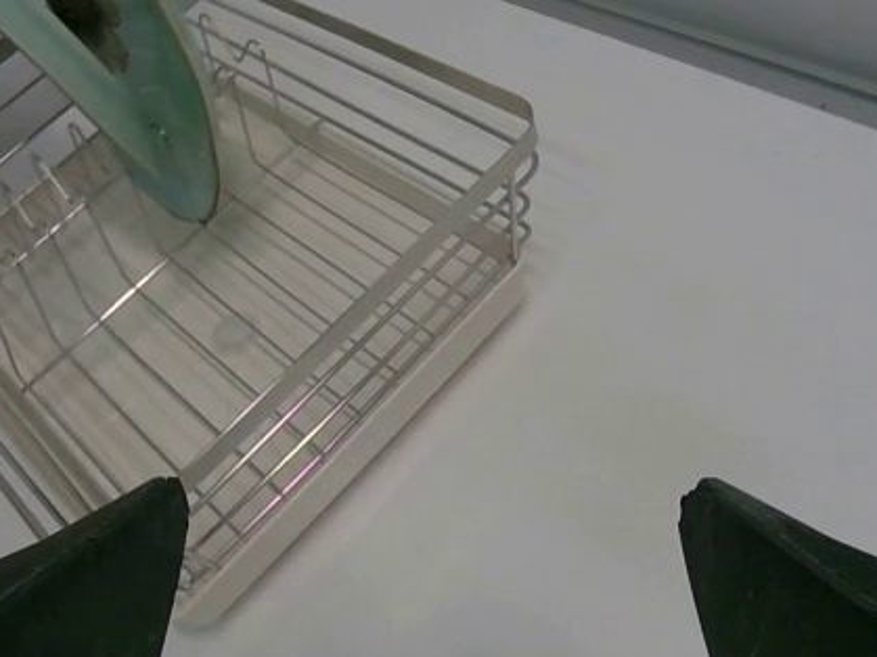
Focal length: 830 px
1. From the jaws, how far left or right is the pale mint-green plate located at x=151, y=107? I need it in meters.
0.169 meters to the left
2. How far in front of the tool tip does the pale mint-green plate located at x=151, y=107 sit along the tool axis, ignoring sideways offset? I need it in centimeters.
35.7 centimeters
